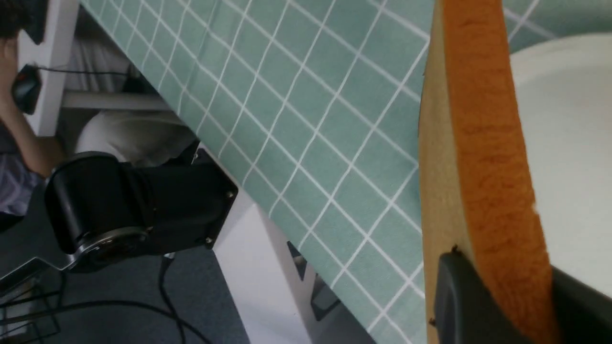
- checking depth order, the point at column 544, row 114 or the point at column 351, row 269 nearer the camera?
- The point at column 544, row 114, by the look of it.
- How far off is the point at column 442, row 38 from whoever took this picture in centimetres?
- It's roughly 11.4cm from the lens.
- distance camera the point at column 322, row 110
Measure in centimetres.
- About 38.3cm from the camera.
- Distance between the point at column 351, row 269 and the point at column 544, row 114 please
Measure in centimetres.
- Just about 19.5cm.
- Of the two, the point at column 314, row 249 and the point at column 519, row 34, which is closest to the camera?
- the point at column 519, row 34
